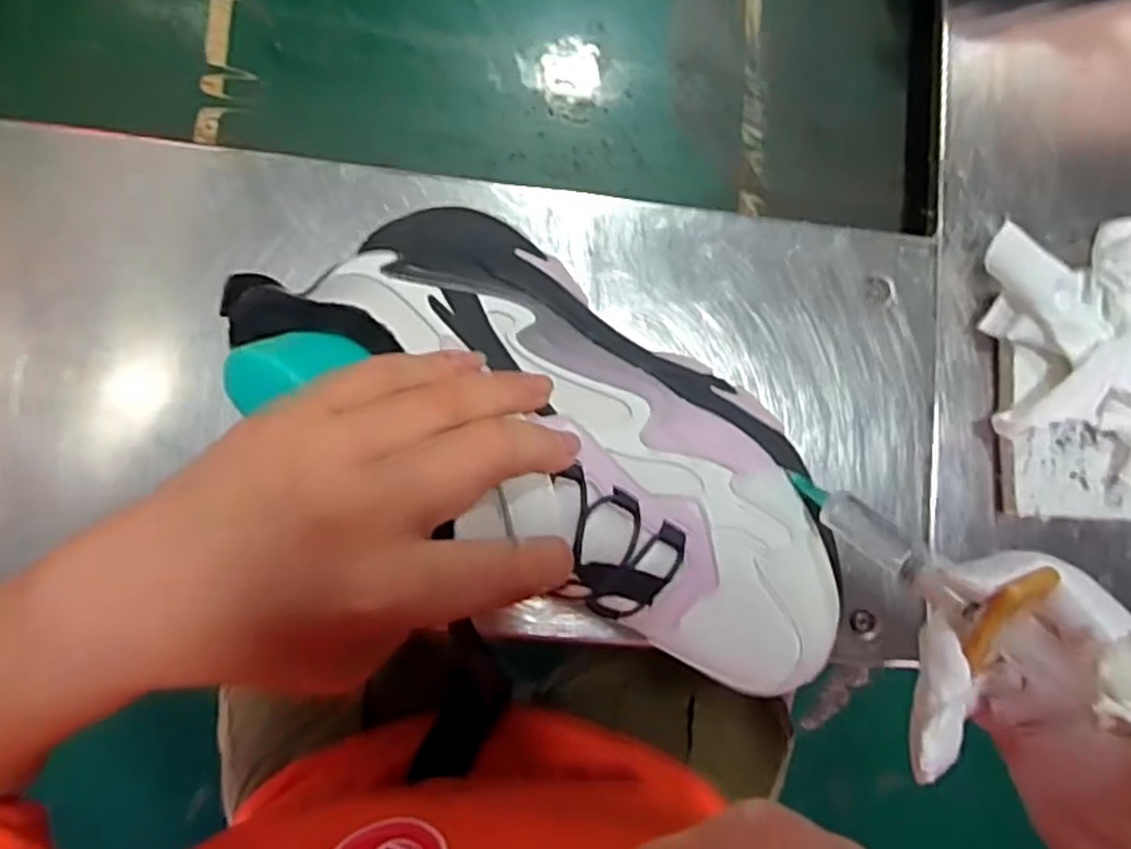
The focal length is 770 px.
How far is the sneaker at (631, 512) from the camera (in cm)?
30.7
